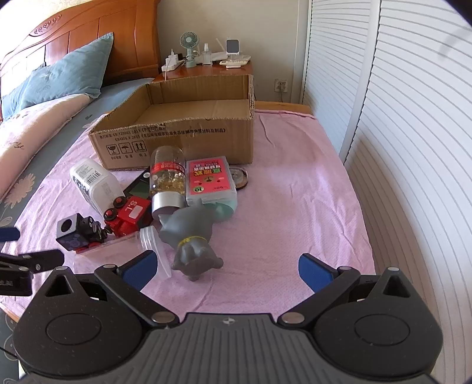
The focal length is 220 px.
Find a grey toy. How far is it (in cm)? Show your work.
Location: (185, 229)
Opposite edges: (181, 208), (205, 271)
Span in pixels = sqrt((205 - 181)^2 + (271 - 208)^2) = 67 px
Real span ≈ 6.6 cm
Distance from the camera = focal length * real span / span in pixels = 220 * 6.6 / 67 = 21.7 cm
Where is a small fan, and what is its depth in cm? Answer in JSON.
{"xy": [189, 40], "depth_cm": 90.1}
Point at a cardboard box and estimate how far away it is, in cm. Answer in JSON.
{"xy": [214, 120], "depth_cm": 26.3}
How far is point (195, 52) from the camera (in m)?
0.967
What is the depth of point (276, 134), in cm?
37.9
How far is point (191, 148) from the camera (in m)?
0.295
